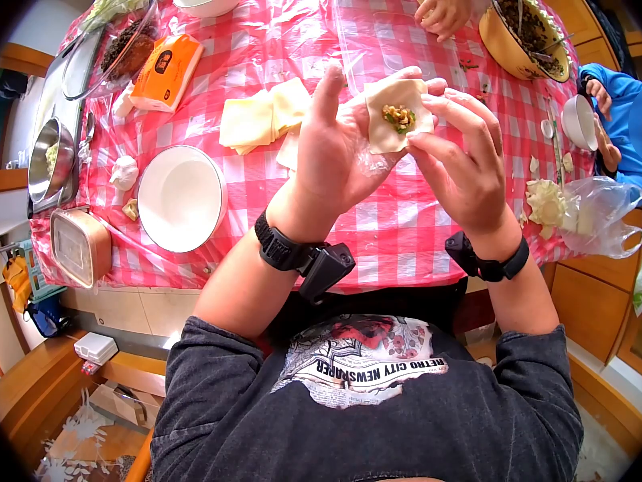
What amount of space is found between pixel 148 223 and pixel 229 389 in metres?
0.220

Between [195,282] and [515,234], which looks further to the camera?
[195,282]

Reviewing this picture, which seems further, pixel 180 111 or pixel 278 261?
pixel 180 111

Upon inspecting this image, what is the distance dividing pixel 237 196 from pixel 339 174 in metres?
0.174

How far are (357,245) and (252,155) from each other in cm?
19.0

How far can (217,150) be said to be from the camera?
30.2 cm

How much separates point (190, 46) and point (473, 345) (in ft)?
5.737

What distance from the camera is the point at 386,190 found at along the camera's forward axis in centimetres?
32.2

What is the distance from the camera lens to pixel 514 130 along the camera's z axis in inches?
11.96

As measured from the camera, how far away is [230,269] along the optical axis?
262 millimetres

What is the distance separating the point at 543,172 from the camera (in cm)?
32.3

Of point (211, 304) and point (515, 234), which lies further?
point (211, 304)

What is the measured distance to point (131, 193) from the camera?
12.03 inches

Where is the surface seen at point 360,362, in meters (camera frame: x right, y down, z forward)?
(0.048, 0.153, 0.280)

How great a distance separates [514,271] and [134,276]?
565 millimetres

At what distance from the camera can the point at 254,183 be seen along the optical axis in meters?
0.318

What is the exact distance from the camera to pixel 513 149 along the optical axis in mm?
313

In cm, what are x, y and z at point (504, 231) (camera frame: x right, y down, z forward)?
(19.8, -1.0, 21.2)

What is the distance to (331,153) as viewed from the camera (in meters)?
0.185

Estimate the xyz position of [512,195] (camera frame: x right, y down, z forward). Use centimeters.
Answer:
(33.3, -7.9, 32.8)

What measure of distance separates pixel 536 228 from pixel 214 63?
63.5cm
